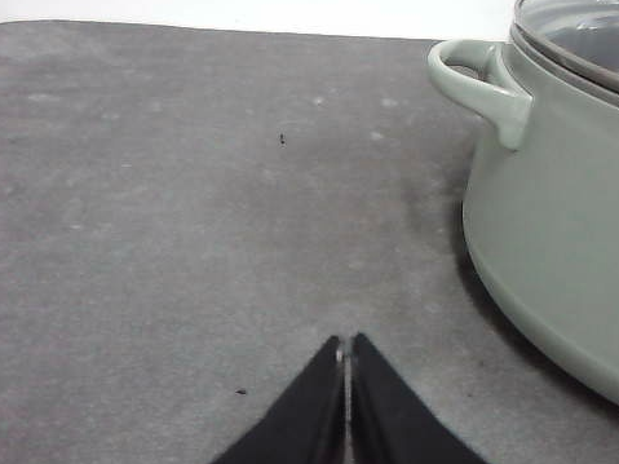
d(the surface at (602, 460), the surface at (321, 69)) - 47 centimeters
the surface at (147, 60)-the surface at (335, 181) closer to camera - the surface at (335, 181)
nearest pick (the surface at (321, 69), the surface at (520, 97)) - the surface at (520, 97)
more distant of the surface at (145, 200) / the surface at (61, 133) - the surface at (61, 133)
real distance the surface at (61, 133) to the surface at (147, 60) - 18 centimeters
